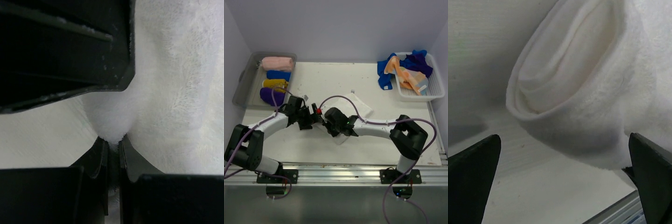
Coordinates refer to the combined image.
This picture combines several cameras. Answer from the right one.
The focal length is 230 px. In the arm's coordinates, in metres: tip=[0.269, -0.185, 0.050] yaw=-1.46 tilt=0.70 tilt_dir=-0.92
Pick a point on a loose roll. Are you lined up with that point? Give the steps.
Loose roll: at (574, 74)
Spot straight below the gripper: (564, 137)
Error right in the image ≈ 0.009 m
Error up in the image ≈ 0.041 m
Image right, in the arm's axes = (cos(yaw), sin(yaw)) = (cos(-1.46), sin(-1.46)) = (0.111, -0.994)
Image up, in the arm's axes = (-sin(yaw), cos(yaw)) = (0.994, 0.111)
Move = error right × image right + error up × image up = 0.009 × (0.111, -0.994) + 0.041 × (0.994, 0.111) = (0.042, -0.004) m
New position = tip + move = (0.269, -0.185) + (0.042, -0.004) = (0.311, -0.189) m
Distance to move = √(0.042² + (-0.004)²) = 0.042 m
Lined up (within 0.02 m)? 0.042 ≥ 0.02, so no
